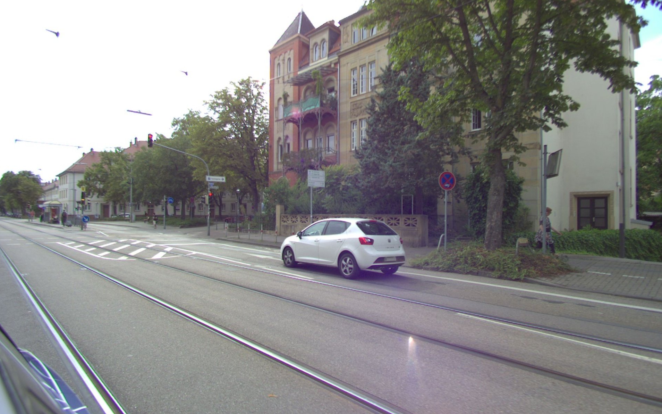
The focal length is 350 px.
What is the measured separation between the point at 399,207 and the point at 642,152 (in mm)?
22102

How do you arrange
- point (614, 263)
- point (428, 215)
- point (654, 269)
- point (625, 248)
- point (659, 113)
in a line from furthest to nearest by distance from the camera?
1. point (659, 113)
2. point (428, 215)
3. point (625, 248)
4. point (614, 263)
5. point (654, 269)

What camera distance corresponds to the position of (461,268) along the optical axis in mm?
9785

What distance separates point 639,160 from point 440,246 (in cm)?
2796

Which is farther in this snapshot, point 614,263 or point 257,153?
point 257,153

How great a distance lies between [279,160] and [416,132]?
19.0 m

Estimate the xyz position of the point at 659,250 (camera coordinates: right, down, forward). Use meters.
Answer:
(14.86, 1.92, 15.90)

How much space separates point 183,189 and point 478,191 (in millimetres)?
34972

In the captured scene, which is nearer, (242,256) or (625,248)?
(242,256)

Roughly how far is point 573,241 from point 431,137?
7080 mm

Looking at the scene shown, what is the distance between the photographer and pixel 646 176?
26.7 meters

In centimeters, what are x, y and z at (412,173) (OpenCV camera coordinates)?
(369, -148, 1583)

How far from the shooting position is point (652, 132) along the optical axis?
29584mm

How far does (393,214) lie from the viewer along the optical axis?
16738 mm

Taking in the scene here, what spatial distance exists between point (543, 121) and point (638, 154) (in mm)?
25387

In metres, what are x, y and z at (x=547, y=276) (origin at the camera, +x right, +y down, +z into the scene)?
(5.37, 1.68, 8.66)

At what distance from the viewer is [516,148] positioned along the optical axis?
9908 mm

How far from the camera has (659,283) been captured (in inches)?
306

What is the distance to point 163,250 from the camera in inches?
534

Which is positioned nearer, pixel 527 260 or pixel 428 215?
pixel 527 260

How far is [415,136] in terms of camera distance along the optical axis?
54.5 ft

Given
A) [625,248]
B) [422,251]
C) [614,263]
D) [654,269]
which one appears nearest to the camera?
[422,251]

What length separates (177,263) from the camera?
398 inches
